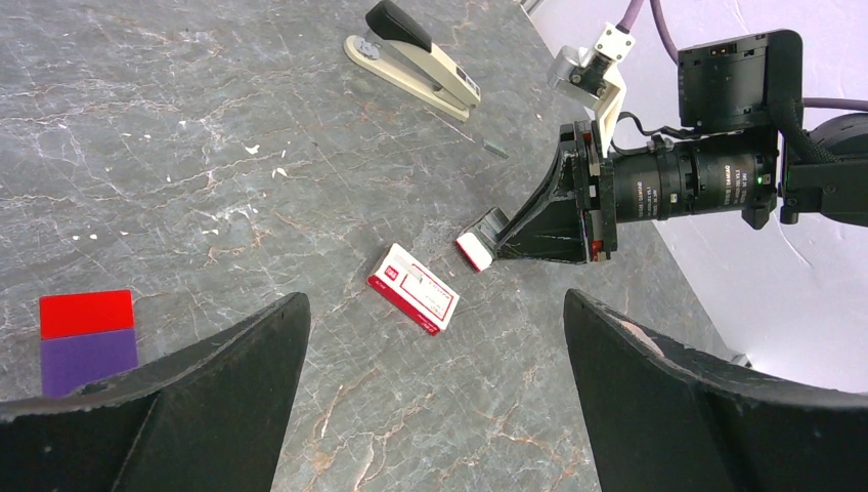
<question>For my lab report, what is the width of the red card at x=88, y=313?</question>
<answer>Best guess: 0.7in.</answer>
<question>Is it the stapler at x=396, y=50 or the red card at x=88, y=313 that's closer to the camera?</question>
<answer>The red card is nearer.</answer>
